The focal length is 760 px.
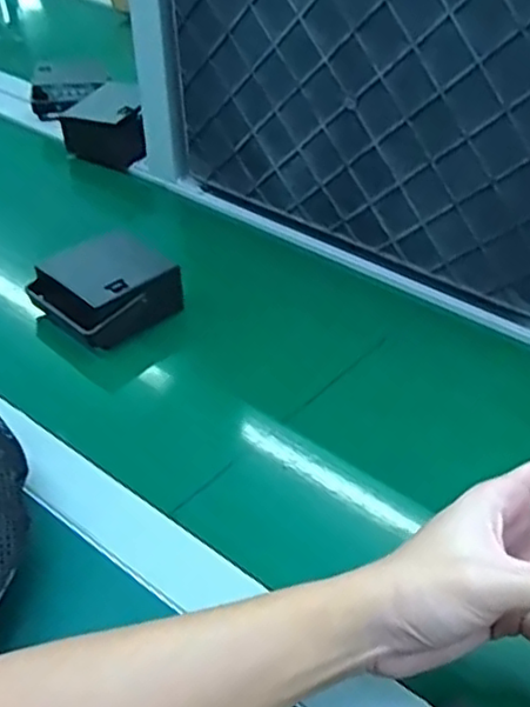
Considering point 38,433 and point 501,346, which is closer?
point 38,433

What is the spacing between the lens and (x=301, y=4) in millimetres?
588

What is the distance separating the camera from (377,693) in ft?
1.16

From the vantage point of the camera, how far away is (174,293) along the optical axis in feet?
2.01

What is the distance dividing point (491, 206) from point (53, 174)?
1.985 ft

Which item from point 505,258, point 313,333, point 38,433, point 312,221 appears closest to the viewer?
point 38,433

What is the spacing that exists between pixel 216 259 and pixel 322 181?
0.887 feet

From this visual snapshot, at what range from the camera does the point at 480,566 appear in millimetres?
302

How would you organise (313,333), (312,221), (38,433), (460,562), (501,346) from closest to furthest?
(460,562)
(38,433)
(312,221)
(501,346)
(313,333)

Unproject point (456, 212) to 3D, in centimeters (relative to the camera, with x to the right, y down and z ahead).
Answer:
(14.5, -10.5, 57.9)

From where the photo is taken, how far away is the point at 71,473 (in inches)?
19.22

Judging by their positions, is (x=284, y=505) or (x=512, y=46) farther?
(x=284, y=505)

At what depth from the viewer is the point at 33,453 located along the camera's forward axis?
469mm

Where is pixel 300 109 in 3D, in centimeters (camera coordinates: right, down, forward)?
(3.0, -19.7, 63.8)

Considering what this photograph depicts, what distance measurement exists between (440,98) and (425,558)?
35.4cm

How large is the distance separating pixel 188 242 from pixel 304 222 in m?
0.24

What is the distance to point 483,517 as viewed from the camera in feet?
1.08

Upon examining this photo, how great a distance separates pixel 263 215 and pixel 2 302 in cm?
53.8

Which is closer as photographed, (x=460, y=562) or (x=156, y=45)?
(x=460, y=562)

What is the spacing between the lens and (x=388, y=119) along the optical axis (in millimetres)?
583

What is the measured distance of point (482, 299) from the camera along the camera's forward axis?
0.60 meters

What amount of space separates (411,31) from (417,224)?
0.14 m

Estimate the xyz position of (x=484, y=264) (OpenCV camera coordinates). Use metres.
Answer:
(0.168, -0.067, 0.580)
